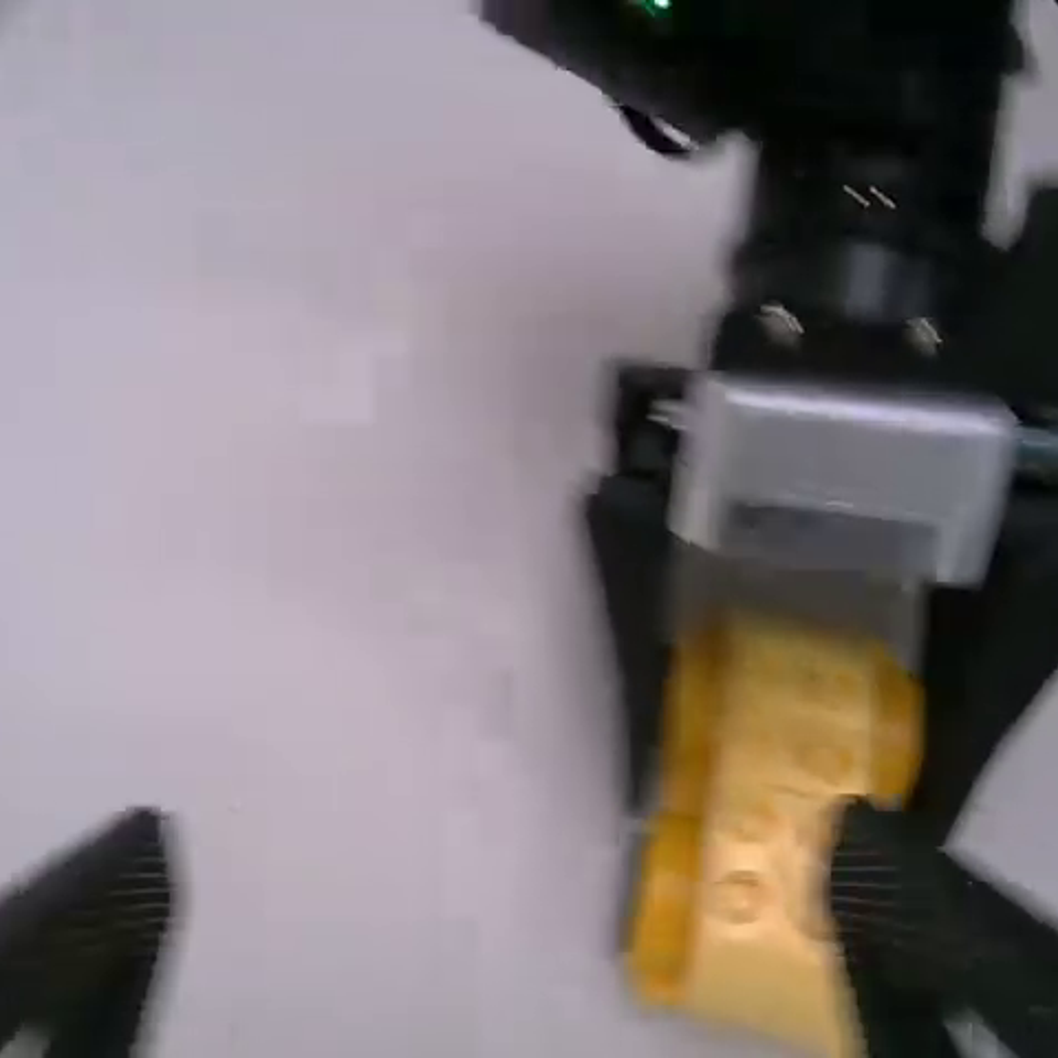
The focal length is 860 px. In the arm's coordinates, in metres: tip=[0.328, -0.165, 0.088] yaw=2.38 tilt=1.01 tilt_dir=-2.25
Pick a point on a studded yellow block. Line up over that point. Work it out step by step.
Studded yellow block: pixel (790, 717)
Spot straight below the gripper: (576, 960)
Offset right in the image ≈ 0.049 m
Offset up in the image ≈ 0.041 m
Image right, in the arm's axes = (cos(yaw), sin(yaw)) = (cos(2.38), sin(2.38)) = (-0.724, 0.690)
Image up, in the arm's axes = (-sin(yaw), cos(yaw)) = (-0.690, -0.724)
Move = offset right · image right + offset up · image up = 0.049 · (-0.724, 0.690) + 0.041 · (-0.690, -0.724) = (-0.064, 0.004) m
Target = tip + move = (0.328, -0.165) + (-0.064, 0.004) = (0.264, -0.161) m
Length of the move = √((-0.064)² + 0.004²) = 0.064 m
Already lined up (within 0.02 m)? 0.064 ≥ 0.02, so no
